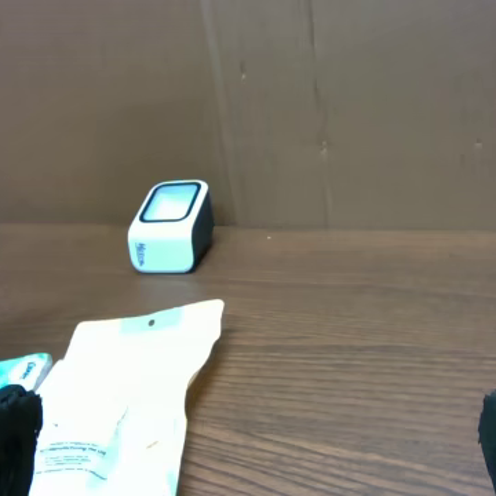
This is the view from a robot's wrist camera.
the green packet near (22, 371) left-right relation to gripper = left
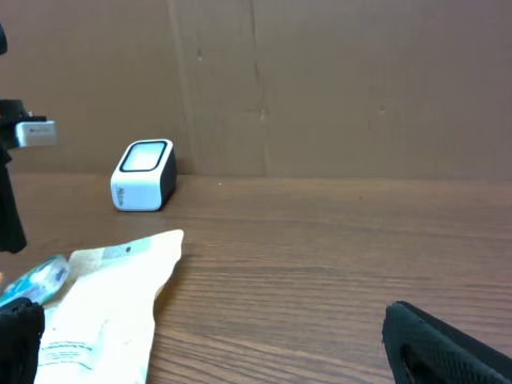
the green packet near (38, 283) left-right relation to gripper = left
